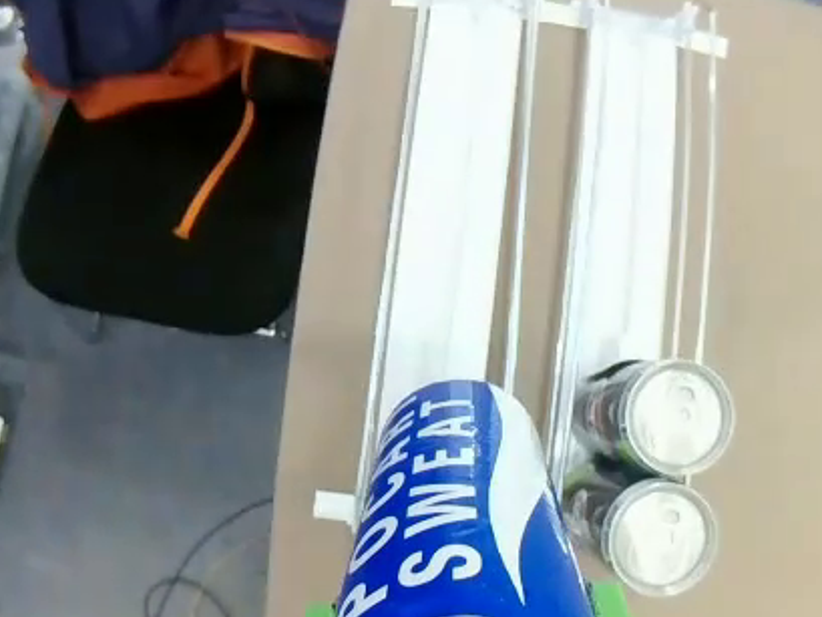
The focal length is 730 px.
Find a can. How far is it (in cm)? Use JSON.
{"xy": [660, 417], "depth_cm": 32.9}
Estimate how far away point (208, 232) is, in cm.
97.1
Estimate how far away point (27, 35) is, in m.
0.79
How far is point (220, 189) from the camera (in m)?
0.97
